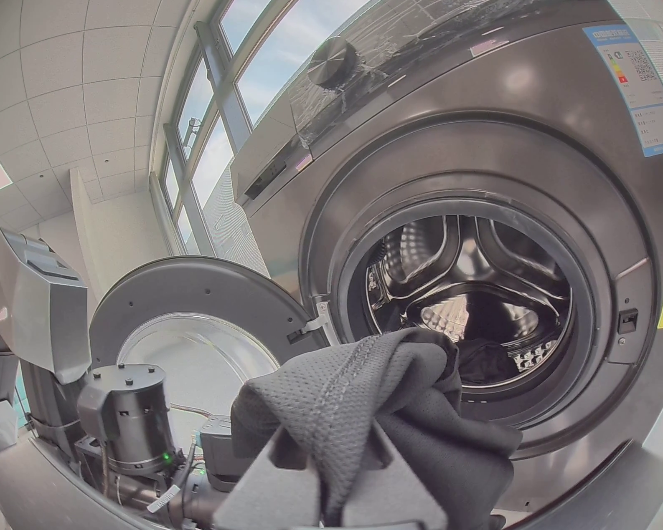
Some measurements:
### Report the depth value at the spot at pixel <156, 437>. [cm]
Along the camera's viewing axis, the spot at pixel <156, 437> is 8.6 cm out.

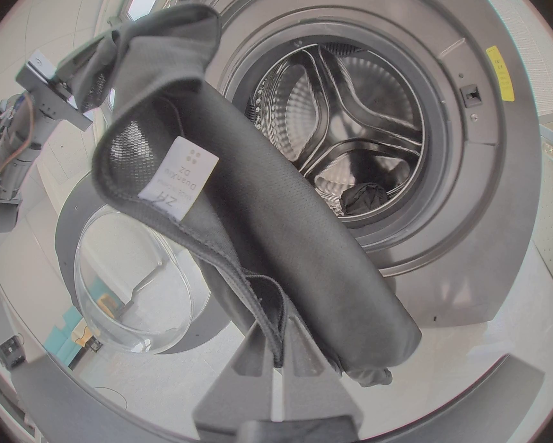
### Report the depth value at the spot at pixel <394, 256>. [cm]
Along the camera's viewing axis, the spot at pixel <394, 256> is 23.2 cm out.

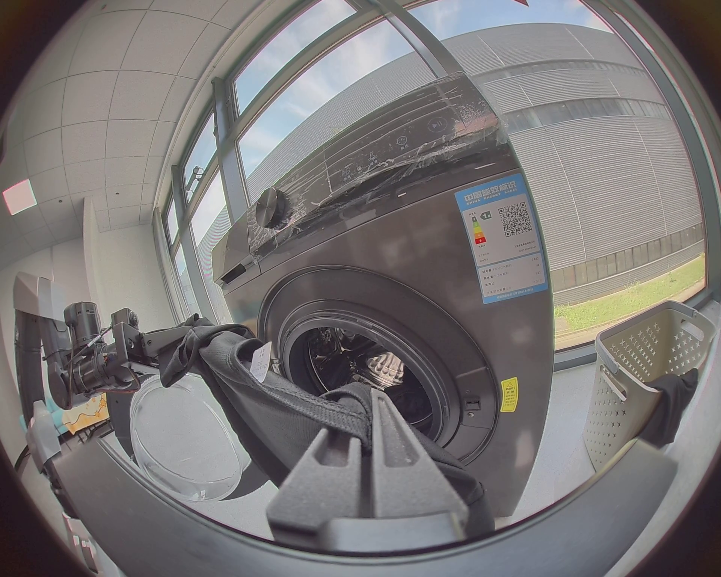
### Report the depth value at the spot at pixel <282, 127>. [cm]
Along the camera's viewing axis, the spot at pixel <282, 127> is 107.2 cm out.

